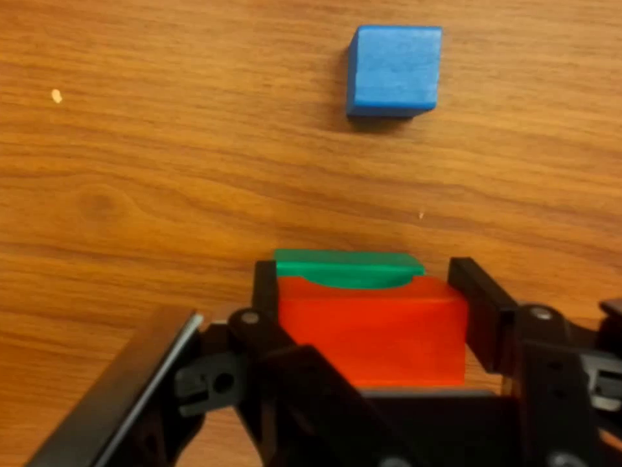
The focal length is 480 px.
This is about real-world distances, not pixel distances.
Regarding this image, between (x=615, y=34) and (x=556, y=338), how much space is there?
165 mm

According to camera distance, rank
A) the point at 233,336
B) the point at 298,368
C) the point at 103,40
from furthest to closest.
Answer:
1. the point at 103,40
2. the point at 233,336
3. the point at 298,368

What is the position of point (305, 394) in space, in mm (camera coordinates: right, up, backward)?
(-1, -29, -87)

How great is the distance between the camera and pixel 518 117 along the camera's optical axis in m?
0.217

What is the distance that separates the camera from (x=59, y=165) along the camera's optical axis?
0.217m

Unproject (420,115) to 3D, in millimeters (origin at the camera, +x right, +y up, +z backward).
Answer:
(49, 53, -216)

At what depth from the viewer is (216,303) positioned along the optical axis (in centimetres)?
22.6

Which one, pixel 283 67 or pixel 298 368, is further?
pixel 283 67

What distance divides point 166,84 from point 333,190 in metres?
0.089

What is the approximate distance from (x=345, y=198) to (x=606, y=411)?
0.130 metres

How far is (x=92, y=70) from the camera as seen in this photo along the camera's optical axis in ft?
0.692

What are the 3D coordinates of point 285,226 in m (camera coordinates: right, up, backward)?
(-0.012, 0.003, -0.222)

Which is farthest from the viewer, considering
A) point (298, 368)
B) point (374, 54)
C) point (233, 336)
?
point (374, 54)

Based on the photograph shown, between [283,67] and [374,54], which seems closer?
[374,54]

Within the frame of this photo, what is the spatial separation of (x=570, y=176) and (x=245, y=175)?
0.147 metres

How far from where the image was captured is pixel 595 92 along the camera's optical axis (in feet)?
0.707

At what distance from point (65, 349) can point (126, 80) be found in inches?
5.26

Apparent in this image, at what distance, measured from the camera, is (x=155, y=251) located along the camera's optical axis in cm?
22.3

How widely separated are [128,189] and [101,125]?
0.031m

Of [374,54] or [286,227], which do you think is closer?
[374,54]

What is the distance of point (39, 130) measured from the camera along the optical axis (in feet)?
0.703

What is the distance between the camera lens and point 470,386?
23.6 cm

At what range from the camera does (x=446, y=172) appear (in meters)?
0.220
